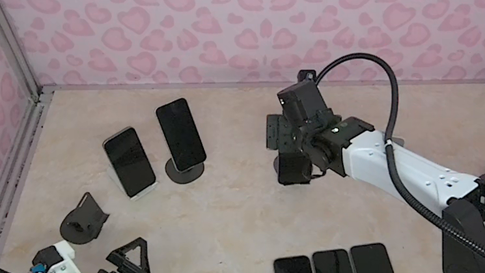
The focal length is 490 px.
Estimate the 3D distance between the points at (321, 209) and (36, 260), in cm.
56.1
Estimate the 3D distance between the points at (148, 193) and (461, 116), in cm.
77.1
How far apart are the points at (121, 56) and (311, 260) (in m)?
0.657
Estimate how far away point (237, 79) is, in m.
1.249
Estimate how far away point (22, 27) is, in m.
1.120
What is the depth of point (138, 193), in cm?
101.3
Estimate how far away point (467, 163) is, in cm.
108.7
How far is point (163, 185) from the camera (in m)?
1.046
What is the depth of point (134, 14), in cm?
110.0
